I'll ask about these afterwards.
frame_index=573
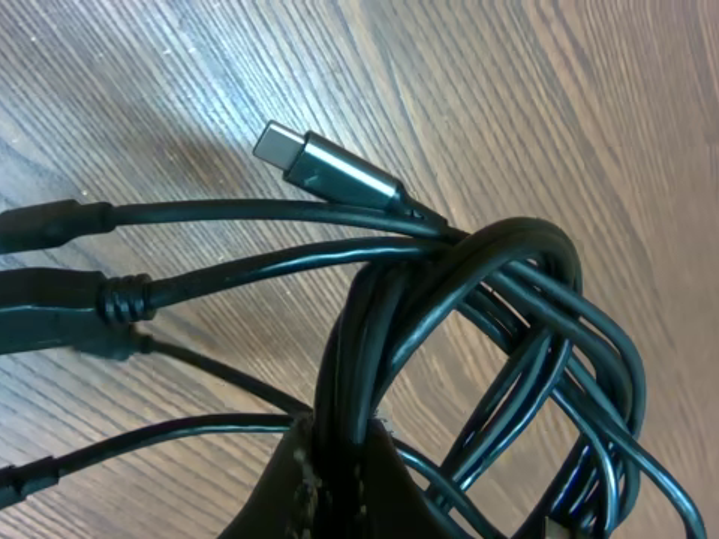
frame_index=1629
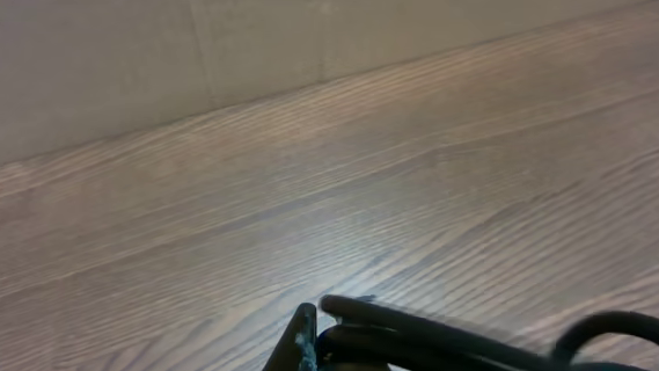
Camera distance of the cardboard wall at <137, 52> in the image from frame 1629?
approximately 393mm

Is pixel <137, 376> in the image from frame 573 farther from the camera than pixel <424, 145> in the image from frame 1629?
no

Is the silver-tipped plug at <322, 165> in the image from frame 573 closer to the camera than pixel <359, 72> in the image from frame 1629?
yes

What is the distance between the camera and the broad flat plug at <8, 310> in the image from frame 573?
approximately 101mm

